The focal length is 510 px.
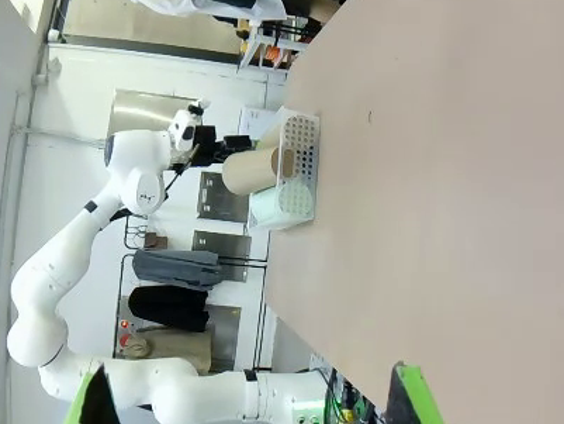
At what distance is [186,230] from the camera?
4.164 meters

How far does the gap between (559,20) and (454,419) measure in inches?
13.27

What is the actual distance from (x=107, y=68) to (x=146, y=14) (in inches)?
24.29

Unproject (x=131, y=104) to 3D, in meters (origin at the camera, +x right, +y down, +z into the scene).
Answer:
(-1.260, -0.910, 4.112)

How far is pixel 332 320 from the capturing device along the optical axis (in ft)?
2.445

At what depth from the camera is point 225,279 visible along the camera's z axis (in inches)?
167.44

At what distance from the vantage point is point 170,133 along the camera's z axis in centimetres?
103.2

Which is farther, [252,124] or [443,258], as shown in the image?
[252,124]

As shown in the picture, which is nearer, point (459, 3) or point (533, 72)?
point (533, 72)

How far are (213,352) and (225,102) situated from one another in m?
2.152

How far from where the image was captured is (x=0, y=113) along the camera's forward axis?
337.1 cm

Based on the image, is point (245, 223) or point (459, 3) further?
point (245, 223)

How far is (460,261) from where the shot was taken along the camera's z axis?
0.442 metres

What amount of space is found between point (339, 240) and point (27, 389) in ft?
13.398

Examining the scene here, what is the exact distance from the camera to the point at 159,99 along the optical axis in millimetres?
4158

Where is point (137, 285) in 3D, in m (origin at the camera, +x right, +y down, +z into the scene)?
(-1.195, 0.606, 4.075)

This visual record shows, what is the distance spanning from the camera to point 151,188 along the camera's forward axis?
1.026 metres
